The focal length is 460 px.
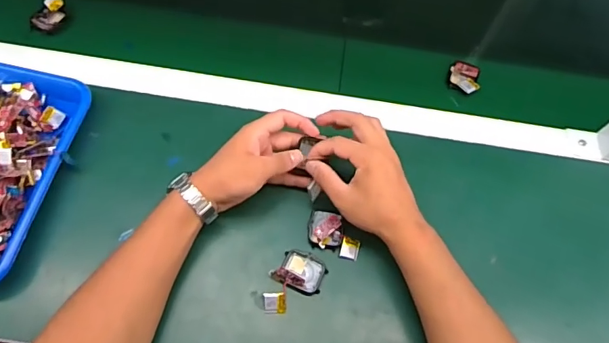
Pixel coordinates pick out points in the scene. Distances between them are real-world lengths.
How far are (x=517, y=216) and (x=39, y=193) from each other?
1.711 ft

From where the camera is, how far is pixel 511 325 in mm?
480

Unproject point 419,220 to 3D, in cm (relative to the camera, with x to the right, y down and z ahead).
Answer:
(11.1, 4.7, 43.9)

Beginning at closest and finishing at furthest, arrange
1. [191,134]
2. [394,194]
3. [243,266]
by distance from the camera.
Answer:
[394,194], [243,266], [191,134]

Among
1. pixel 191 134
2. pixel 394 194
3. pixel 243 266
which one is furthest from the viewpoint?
pixel 191 134

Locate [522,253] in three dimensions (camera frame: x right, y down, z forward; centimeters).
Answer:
(24.3, 9.1, 50.7)

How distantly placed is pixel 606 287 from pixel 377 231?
284mm

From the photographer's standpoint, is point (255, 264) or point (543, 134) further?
point (543, 134)

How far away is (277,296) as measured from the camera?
45.8cm

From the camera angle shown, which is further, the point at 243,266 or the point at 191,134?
the point at 191,134

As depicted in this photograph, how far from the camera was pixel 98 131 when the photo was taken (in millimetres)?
518

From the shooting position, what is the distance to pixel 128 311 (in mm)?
403

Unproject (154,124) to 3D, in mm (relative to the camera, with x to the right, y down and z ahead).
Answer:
(-176, -55, 534)

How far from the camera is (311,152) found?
47.6 cm

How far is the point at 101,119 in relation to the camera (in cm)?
52.1

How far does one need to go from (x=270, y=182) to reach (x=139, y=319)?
19.4 cm

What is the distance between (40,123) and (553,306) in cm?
59.4

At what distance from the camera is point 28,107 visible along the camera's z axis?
0.504m

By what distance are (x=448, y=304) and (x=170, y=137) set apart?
351 millimetres

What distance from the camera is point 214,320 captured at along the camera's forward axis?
1.476ft

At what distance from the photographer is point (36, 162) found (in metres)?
0.493

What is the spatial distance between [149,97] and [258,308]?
274 millimetres
